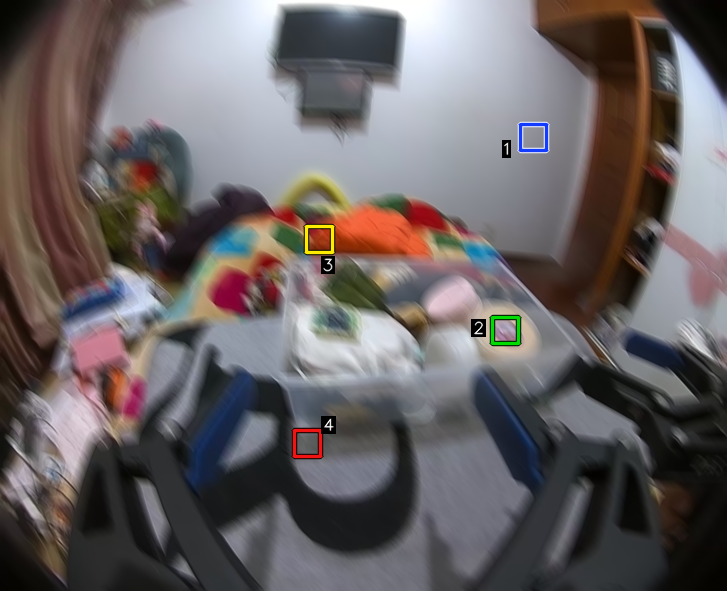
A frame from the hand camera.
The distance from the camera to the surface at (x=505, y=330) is 22 centimeters.
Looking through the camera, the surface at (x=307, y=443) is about 19 centimeters away.
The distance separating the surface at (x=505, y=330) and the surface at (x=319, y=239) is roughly 45 centimeters.
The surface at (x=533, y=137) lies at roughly 158 centimeters from the camera.
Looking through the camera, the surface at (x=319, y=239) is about 58 centimeters away.
